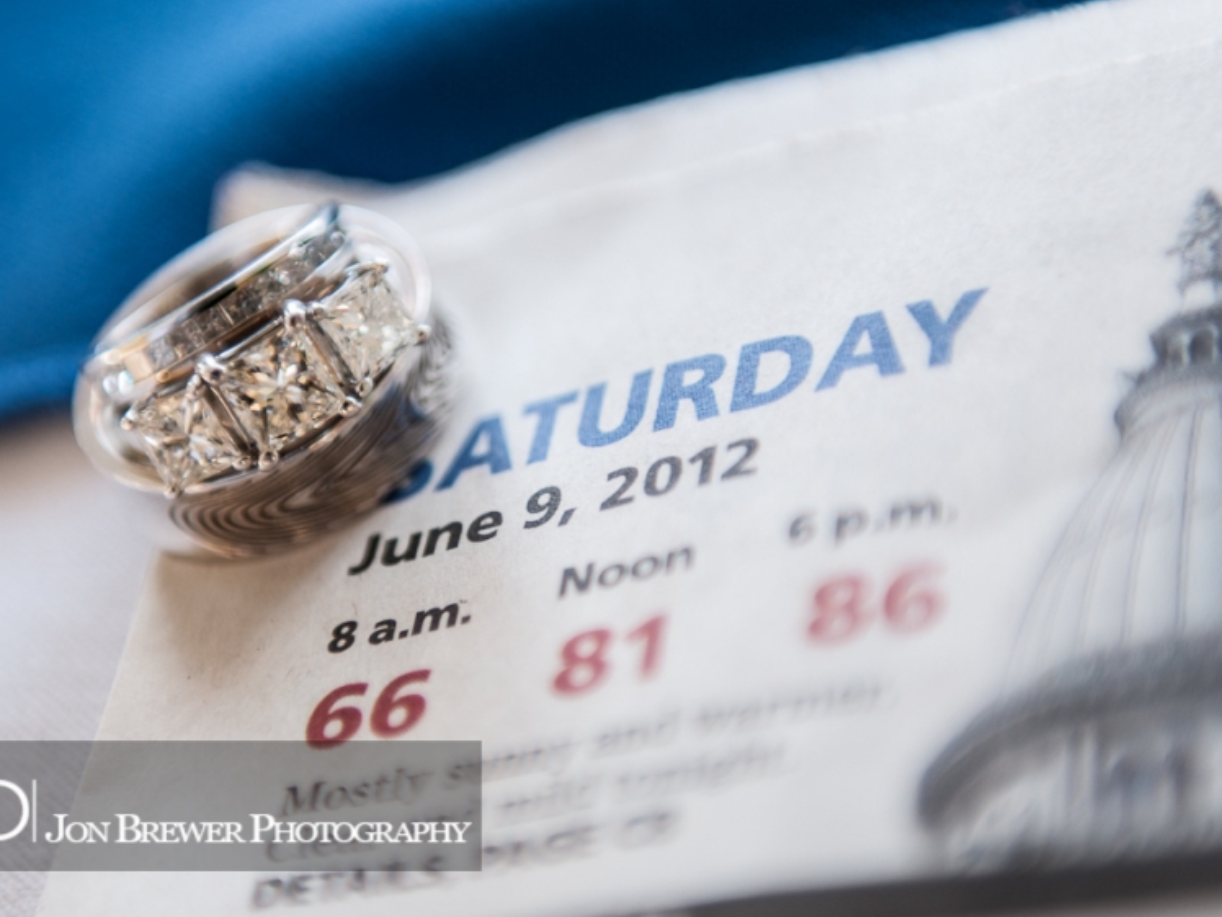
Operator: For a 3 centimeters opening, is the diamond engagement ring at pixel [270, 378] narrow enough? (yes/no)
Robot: yes
